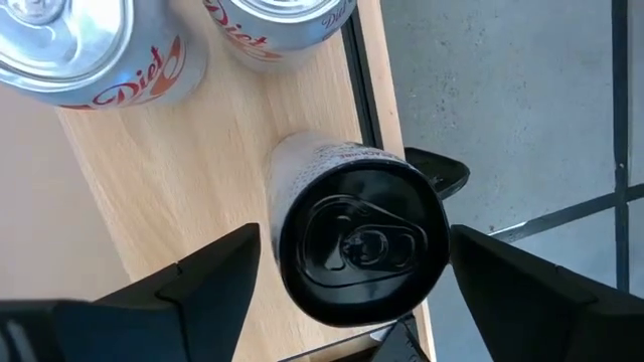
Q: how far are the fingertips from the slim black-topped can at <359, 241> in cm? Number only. 1.5
